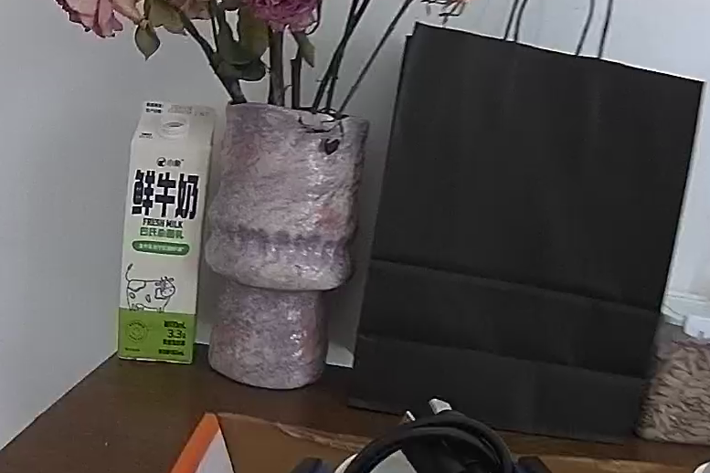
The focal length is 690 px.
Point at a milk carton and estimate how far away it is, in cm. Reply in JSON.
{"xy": [171, 145], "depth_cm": 54.9}
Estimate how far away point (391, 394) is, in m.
0.577
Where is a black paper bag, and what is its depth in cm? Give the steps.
Pixel: (536, 170)
Endpoints: (379, 213), (669, 262)
Size in the image = √((669 - 379)² + (262 - 213)²) = 294 px
Real size ≈ 24.5 cm
Depth = focal length × real size / size in the image = 690 × 24.5 / 294 = 57.5 cm
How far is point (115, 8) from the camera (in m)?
0.414
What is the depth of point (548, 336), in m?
0.570
